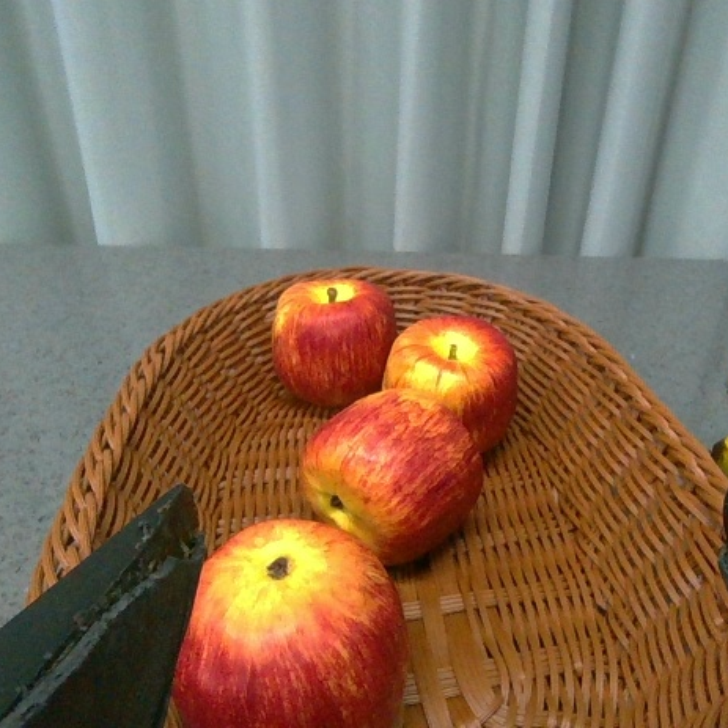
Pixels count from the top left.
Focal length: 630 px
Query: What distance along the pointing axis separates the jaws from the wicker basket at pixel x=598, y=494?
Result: Estimated 13.5 centimetres.
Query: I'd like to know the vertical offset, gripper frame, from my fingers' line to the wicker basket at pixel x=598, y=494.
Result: Moving 12.2 centimetres down aligns it.
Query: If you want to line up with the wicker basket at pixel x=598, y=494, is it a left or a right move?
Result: That's right.
